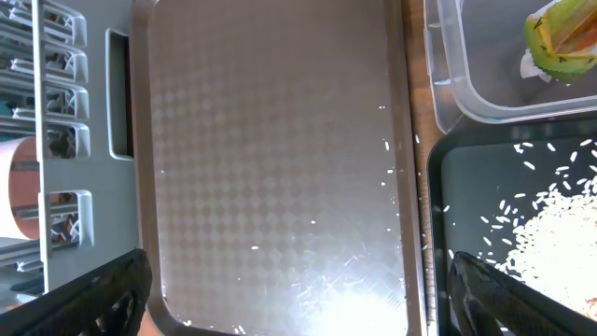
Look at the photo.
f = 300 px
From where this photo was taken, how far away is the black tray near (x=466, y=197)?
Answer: 8.9 inches
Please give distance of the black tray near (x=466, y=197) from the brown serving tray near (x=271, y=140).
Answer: 6.8 inches
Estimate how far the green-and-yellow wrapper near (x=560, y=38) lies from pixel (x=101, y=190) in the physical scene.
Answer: 16.2 inches
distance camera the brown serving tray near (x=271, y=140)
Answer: 11.5 inches
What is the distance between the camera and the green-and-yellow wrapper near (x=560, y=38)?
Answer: 7.0 inches
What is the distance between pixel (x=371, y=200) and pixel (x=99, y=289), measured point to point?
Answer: 8.4 inches
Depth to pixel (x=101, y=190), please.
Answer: 12.9 inches
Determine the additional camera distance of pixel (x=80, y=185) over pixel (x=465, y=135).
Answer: 3.5 inches
